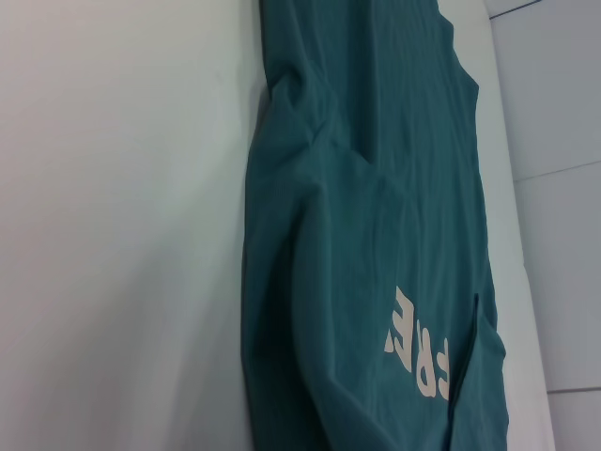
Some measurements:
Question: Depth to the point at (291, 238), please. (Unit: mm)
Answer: It's 236 mm away.

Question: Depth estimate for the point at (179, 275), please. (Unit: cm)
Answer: It's roughly 19.4 cm from the lens.

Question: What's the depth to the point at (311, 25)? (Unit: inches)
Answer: Roughly 12.0 in.

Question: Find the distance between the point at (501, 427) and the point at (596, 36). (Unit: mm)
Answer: Just about 874 mm.

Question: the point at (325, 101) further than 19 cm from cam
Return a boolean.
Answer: True

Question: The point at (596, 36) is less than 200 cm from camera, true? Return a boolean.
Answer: True

